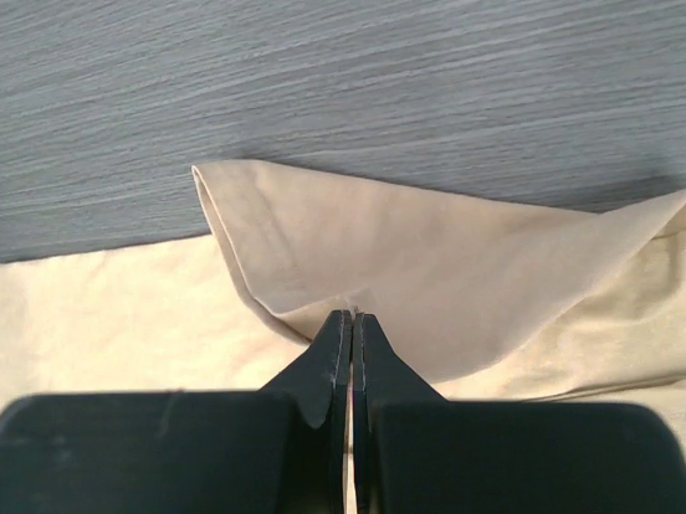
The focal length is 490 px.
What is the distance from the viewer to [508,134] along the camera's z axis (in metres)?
0.221

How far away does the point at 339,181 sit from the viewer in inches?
9.81

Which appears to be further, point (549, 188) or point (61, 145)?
point (61, 145)

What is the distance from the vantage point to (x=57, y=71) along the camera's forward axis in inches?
11.96

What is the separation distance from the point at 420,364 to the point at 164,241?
171 millimetres

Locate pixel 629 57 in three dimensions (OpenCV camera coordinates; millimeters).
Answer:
(121, -84, 199)

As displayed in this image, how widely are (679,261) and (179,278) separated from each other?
0.861 feet

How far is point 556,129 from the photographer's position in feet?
0.700

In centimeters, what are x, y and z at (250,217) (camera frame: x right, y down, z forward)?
(-4.9, -2.1, 26.0)

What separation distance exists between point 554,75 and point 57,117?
289mm

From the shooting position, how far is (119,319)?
0.321 meters

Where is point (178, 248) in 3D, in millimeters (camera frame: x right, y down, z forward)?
(-98, -5, 295)

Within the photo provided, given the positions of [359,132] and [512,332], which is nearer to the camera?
[512,332]

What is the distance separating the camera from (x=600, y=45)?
20.2 cm

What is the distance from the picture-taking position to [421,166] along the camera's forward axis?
0.777 ft

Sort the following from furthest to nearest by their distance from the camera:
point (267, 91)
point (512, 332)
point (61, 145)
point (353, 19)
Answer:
point (61, 145) → point (267, 91) → point (353, 19) → point (512, 332)

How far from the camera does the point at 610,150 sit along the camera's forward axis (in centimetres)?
20.7

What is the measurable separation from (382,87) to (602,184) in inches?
4.39

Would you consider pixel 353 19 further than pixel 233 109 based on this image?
No

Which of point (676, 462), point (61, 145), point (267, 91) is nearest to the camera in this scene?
point (676, 462)

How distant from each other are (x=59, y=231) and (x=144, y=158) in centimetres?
8.8

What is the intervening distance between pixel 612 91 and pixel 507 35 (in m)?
0.051

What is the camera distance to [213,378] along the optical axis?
0.302 meters
